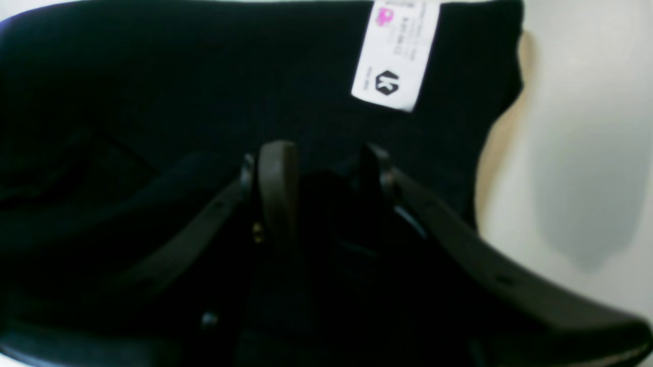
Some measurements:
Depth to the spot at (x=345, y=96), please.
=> 5.5 in.
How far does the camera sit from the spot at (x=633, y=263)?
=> 5.6 in.
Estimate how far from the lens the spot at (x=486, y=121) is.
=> 5.5 in.
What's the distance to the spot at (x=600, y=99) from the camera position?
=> 5.6 in.
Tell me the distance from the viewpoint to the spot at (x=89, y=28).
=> 5.7 in.
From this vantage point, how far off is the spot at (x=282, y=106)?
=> 5.4 in.
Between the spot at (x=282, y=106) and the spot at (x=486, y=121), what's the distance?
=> 4.0 in.
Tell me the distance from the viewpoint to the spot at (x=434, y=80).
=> 5.4 in.
